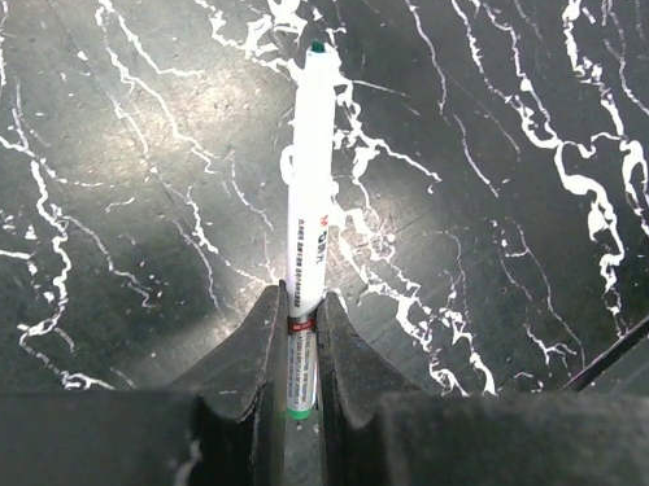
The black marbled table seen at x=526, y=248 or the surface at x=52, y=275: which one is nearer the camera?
surface at x=52, y=275
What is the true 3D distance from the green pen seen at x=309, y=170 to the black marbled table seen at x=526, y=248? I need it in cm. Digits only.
23.3
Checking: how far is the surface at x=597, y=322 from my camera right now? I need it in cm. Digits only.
32.7
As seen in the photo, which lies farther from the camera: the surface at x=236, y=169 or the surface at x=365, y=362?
surface at x=236, y=169
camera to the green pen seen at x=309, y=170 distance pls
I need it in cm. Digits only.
11.0
